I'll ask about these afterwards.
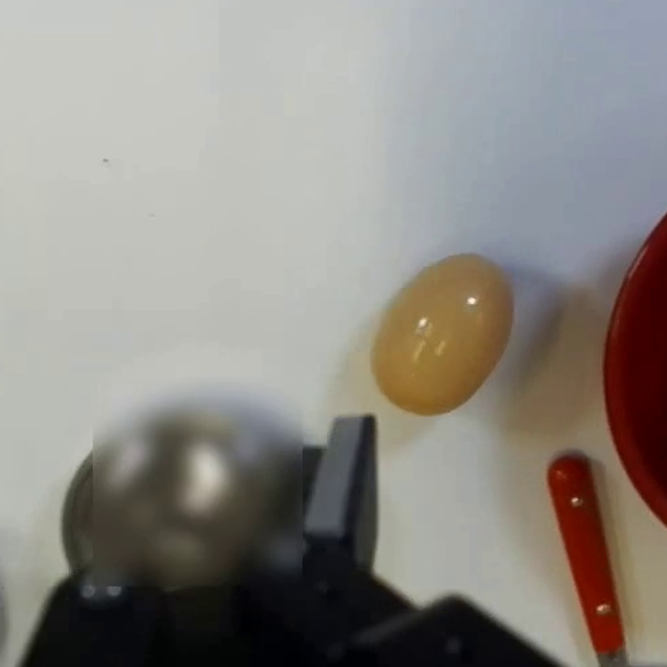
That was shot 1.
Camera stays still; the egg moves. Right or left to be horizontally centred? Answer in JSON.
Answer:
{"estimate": "left"}
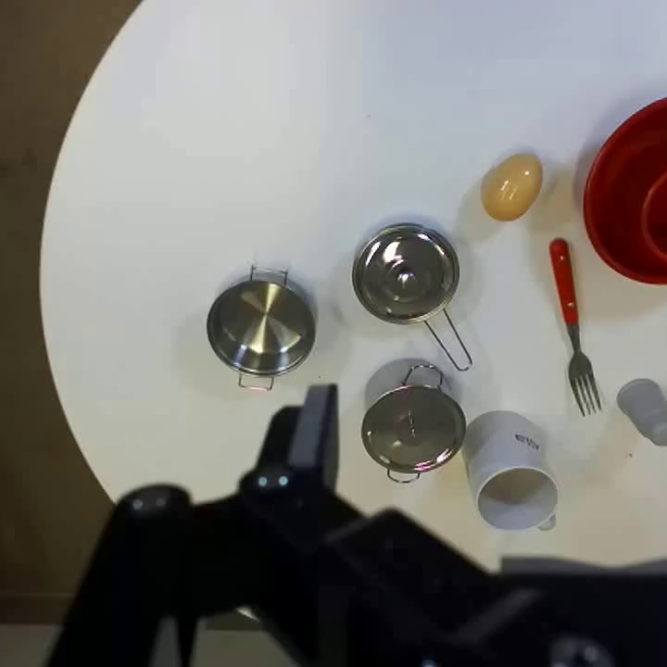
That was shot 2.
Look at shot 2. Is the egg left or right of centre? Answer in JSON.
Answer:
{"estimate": "right"}
